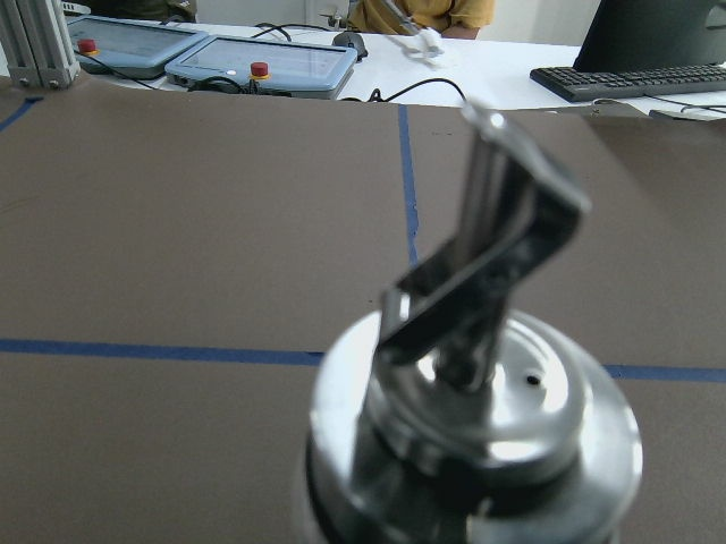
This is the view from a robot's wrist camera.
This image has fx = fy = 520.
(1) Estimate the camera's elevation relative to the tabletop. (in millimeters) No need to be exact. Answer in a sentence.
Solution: The lens's height over the tabletop is 232mm.
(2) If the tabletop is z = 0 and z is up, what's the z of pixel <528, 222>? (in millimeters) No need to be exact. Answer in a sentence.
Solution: Relative to the tabletop, the height of pixel <528, 222> is 169mm.
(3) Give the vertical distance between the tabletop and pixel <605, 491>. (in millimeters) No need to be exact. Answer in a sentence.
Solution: Measured up from the tabletop, pixel <605, 491> is at 102mm.
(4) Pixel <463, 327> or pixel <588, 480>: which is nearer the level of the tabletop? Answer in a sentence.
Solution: Of pixel <463, 327> and pixel <588, 480>, pixel <588, 480> is lower.
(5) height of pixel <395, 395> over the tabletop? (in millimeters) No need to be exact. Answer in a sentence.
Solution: Measured up from the tabletop, pixel <395, 395> is at 113mm.
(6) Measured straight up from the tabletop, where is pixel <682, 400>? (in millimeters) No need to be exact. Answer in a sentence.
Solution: Measured up from the tabletop, pixel <682, 400> is at 0mm.
